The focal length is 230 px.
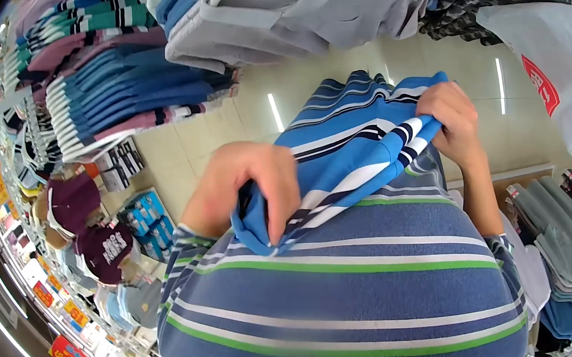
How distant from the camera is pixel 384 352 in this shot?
11.2 cm

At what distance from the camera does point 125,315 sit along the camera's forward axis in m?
1.404

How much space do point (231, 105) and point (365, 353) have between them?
159.0cm

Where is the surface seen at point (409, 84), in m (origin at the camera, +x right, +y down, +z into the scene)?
(0.207, -0.166, 0.323)

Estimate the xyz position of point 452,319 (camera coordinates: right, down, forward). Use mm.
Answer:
(128, 108, 114)

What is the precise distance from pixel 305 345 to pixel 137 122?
0.558 m

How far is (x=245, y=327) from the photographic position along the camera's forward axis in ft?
0.505

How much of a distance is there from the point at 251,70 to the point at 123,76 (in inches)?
33.11

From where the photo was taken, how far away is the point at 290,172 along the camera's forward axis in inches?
8.37

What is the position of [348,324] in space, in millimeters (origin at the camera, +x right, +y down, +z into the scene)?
(44, 106, 135)

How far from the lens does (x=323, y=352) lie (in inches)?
4.88

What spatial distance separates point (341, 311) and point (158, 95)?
0.582 meters

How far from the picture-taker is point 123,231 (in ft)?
5.042

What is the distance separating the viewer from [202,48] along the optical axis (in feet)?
1.116

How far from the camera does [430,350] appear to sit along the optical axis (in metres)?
0.102

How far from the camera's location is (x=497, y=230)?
0.243m

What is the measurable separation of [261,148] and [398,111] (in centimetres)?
20.7

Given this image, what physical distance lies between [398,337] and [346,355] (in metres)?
0.041
